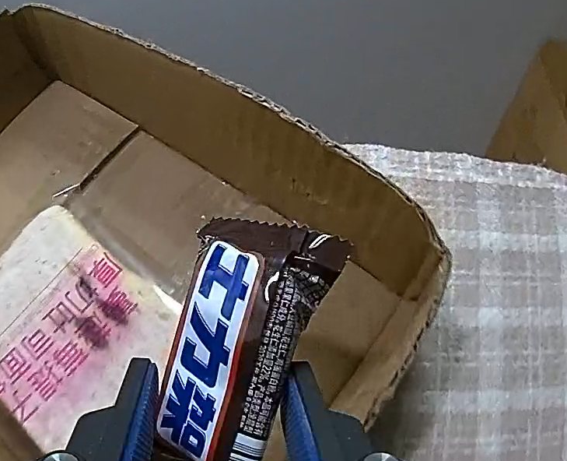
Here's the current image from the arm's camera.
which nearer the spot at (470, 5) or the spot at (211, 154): the spot at (211, 154)
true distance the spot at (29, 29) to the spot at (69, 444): 9 inches
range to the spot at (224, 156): 8 inches
